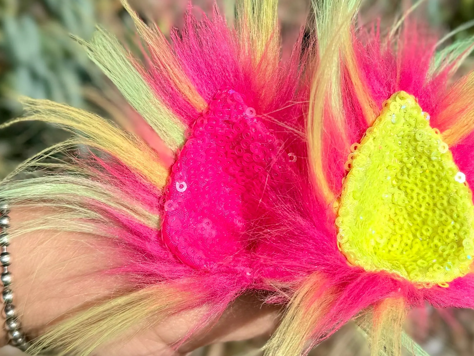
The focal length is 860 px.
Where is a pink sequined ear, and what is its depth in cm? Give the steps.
Location: (220, 184)
Opposite edges: (196, 267), (241, 97)
Span in the image = sqrt((241 - 196)**2 + (267 - 97)**2) = 176 px
Physical span ~ 6.6 cm
Distance from the camera = focal length * physical span / span in the image = 860 * 6.6 / 176 = 32.2 cm
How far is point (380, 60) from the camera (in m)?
0.33
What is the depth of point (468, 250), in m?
0.31
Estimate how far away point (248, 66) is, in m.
0.33
